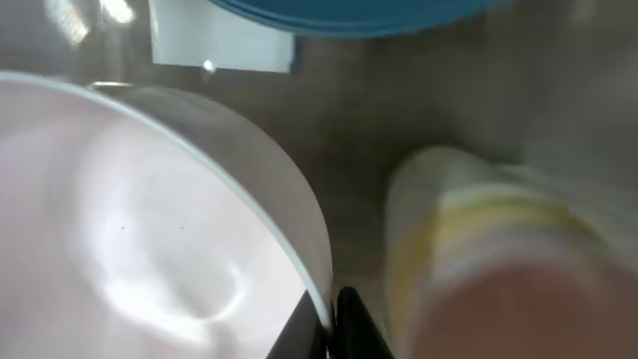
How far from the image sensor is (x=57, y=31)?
0.21 meters

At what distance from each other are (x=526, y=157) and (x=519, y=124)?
2.1 centimetres

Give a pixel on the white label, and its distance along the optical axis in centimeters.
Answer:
(219, 31), 20.6 centimeters

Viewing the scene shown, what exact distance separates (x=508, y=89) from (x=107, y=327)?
0.712 ft

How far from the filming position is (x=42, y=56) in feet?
0.70

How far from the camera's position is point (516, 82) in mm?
212

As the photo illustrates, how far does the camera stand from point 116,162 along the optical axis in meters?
0.13

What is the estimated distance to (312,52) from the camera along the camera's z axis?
8.22 inches

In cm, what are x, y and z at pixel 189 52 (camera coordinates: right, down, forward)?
(-6.9, -6.7, 21.0)

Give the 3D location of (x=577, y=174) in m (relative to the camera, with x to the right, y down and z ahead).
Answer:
(0.157, -0.003, 0.231)

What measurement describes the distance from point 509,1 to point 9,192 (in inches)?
9.01

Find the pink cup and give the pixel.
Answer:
[530, 286]

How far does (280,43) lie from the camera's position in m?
0.21

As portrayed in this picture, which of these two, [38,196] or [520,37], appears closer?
[38,196]

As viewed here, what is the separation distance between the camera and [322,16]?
14.7 centimetres

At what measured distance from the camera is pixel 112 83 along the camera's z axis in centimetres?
21.7

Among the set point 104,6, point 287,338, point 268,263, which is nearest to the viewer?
point 287,338

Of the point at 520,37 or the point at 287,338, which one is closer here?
the point at 287,338

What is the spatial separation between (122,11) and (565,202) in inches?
10.87
